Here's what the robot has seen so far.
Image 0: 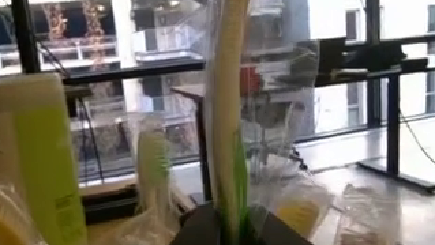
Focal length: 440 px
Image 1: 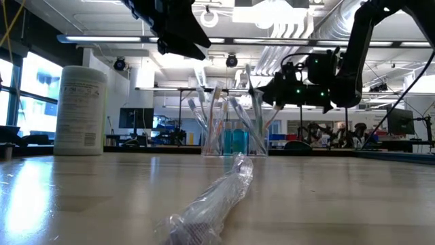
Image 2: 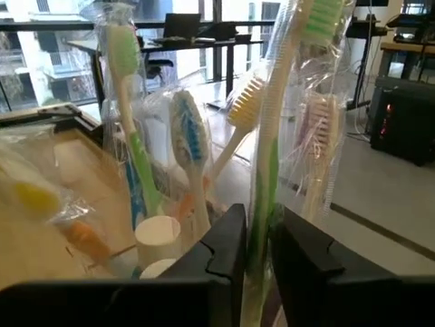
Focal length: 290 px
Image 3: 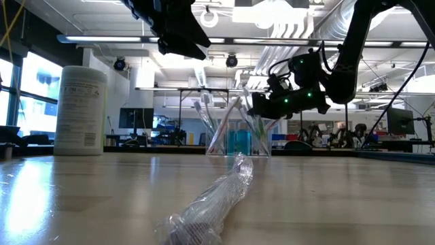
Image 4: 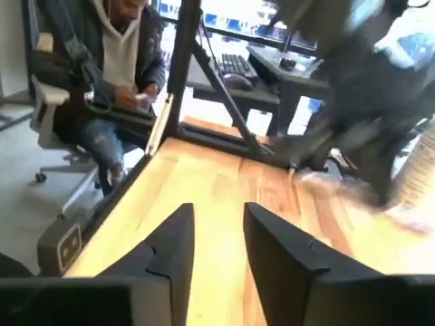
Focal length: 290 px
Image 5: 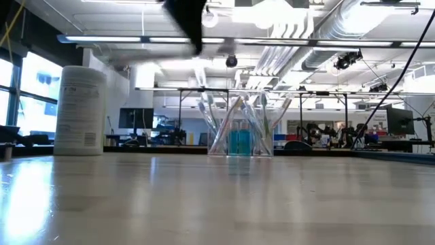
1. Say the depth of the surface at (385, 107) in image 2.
approx. 2.32m
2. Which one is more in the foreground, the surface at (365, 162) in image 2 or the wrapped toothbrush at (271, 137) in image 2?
the wrapped toothbrush at (271, 137) in image 2
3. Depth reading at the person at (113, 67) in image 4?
approx. 1.22m
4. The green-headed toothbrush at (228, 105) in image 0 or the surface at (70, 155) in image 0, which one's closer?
the green-headed toothbrush at (228, 105) in image 0
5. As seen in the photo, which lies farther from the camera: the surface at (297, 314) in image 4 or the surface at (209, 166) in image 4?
the surface at (209, 166) in image 4
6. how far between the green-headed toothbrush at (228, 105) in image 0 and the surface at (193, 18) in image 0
approx. 3.74m
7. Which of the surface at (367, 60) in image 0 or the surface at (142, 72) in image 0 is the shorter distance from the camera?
the surface at (367, 60) in image 0
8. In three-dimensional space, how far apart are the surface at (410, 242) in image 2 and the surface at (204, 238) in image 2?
approx. 1.74m
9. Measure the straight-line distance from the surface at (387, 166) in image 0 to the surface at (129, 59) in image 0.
approx. 2.15m
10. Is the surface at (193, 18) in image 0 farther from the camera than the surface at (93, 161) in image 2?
yes
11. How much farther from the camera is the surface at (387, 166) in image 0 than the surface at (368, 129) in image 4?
2.92m
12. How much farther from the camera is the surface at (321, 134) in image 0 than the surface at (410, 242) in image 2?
2.73m
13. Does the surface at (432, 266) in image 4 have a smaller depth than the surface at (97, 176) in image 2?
no
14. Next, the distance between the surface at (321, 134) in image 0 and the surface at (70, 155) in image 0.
approx. 3.86m
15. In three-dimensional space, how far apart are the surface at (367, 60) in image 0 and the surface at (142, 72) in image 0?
approx. 1.78m
